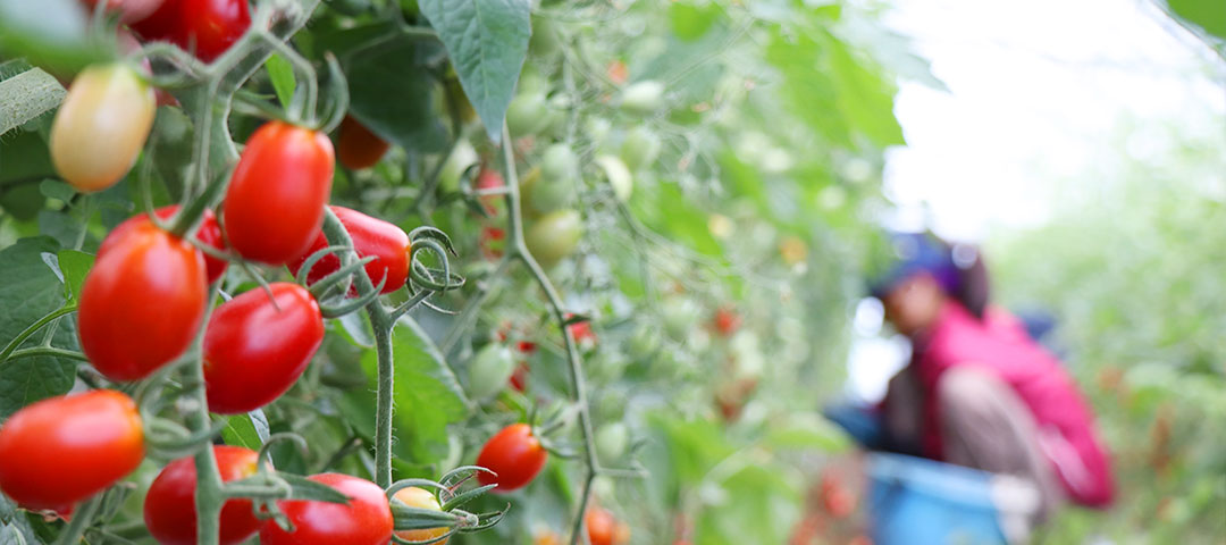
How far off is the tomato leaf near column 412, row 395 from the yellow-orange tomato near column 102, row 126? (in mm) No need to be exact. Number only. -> 242
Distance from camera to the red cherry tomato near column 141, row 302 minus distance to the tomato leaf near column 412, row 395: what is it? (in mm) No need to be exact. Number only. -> -224
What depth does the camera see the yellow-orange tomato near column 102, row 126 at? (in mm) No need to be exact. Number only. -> 367
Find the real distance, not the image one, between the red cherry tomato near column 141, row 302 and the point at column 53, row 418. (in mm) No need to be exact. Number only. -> 34
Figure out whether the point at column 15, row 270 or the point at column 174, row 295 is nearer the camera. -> point at column 174, row 295
